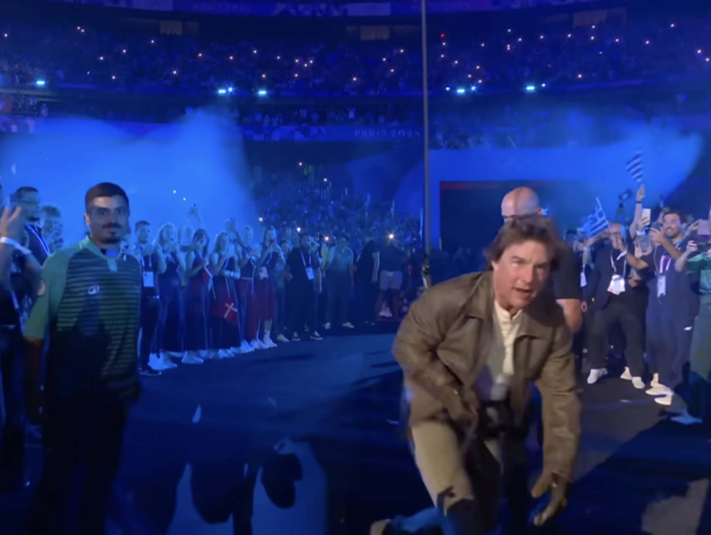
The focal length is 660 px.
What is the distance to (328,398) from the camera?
664cm

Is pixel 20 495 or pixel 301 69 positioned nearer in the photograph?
pixel 20 495

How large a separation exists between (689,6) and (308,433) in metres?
18.3

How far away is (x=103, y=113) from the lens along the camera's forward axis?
57.1 feet

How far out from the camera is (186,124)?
17625 millimetres

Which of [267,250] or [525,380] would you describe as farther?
[267,250]

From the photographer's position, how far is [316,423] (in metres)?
5.64

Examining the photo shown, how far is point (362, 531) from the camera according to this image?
3375 mm

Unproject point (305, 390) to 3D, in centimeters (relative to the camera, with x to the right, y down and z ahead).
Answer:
(-54, 131, 702)

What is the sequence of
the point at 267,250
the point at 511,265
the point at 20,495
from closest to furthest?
the point at 511,265
the point at 20,495
the point at 267,250

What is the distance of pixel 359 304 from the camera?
1259 centimetres

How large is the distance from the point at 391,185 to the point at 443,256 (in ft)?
15.7

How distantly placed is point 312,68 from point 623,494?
17831 millimetres

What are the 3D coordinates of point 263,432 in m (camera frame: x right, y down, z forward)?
(-0.76, 1.35, 5.40)

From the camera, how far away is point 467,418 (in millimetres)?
2273

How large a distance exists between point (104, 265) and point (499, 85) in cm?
1717

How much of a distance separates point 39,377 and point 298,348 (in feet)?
23.2

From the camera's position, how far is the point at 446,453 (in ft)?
7.24

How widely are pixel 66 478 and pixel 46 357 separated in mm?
542

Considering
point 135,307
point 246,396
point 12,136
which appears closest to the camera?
point 135,307

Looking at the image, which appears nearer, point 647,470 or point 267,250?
point 647,470

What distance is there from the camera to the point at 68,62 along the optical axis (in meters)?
18.2

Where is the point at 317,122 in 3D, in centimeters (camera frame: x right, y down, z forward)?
(-105, -404, 1841)
